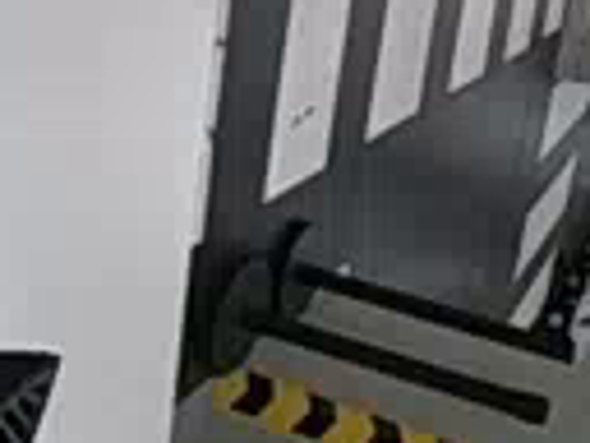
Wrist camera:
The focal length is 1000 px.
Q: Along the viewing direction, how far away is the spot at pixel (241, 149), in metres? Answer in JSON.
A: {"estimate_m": 2.60}
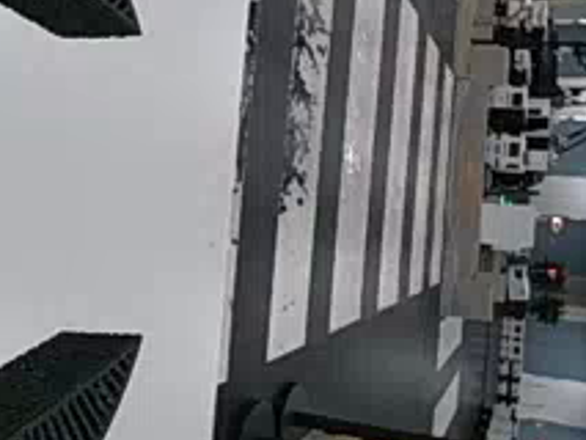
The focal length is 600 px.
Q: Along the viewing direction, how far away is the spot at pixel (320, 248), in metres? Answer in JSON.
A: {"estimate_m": 2.98}
